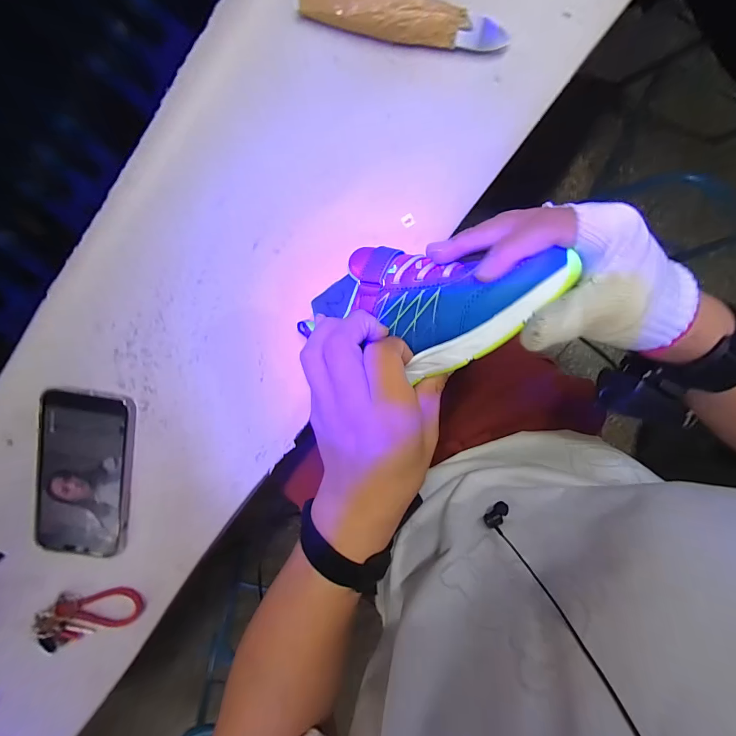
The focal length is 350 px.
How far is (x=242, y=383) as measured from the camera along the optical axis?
13.10 inches

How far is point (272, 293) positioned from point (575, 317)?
0.240 meters

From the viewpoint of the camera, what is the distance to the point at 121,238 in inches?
12.22

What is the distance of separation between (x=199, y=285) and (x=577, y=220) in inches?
11.65

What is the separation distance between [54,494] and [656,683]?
464 millimetres

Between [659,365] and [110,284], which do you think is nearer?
[659,365]

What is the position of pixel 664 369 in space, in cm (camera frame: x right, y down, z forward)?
(21.6, 0.1, 25.8)

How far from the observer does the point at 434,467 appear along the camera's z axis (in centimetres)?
40.9

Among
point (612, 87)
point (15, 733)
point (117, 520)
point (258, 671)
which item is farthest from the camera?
point (612, 87)

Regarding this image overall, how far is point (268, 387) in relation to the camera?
1.116 ft

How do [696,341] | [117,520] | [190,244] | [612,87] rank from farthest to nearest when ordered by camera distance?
[612,87] > [117,520] > [190,244] > [696,341]

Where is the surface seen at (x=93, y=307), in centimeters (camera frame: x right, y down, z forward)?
(-24.8, -5.4, 32.0)

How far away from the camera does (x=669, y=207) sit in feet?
3.221

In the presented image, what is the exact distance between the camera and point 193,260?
314 millimetres

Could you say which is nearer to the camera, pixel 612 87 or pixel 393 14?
pixel 393 14

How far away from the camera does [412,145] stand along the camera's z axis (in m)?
0.299

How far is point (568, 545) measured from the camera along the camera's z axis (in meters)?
0.260

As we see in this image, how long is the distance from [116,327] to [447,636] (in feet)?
1.218

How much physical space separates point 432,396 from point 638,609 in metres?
0.164

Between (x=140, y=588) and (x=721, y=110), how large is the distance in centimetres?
155.4

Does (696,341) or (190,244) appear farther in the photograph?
(190,244)

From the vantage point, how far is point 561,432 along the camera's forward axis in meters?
0.383

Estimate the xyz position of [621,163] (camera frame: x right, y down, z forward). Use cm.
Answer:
(68.9, -55.6, 96.4)
